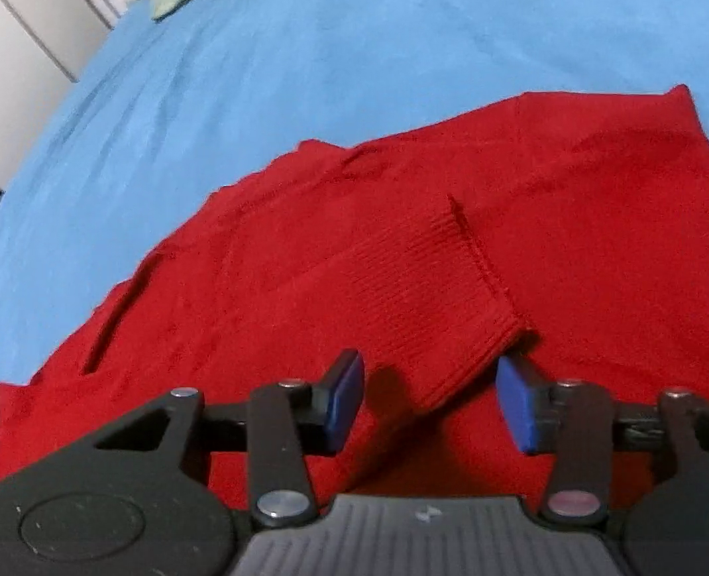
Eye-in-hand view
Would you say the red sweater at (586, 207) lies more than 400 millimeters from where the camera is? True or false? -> False
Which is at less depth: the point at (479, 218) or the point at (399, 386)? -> The point at (399, 386)
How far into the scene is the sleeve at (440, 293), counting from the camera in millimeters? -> Roughly 165 millimeters
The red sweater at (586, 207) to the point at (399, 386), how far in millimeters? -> Roughly 91 millimeters
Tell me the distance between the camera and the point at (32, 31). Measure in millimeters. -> Roughly 1148 millimeters
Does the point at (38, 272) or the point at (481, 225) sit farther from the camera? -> The point at (38, 272)
